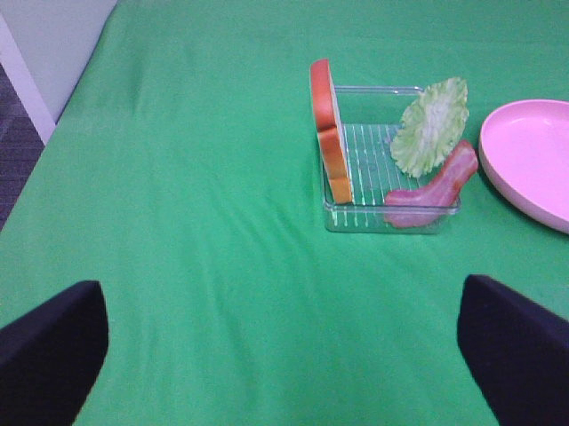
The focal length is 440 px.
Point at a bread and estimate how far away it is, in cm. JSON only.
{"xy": [324, 102], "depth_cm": 41.1}
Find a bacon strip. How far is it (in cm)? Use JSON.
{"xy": [441, 191], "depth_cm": 45.2}
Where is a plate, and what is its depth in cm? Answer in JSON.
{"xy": [524, 137], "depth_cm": 55.7}
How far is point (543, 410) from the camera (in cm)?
8.7
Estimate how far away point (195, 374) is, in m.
0.37
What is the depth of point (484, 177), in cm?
52.2
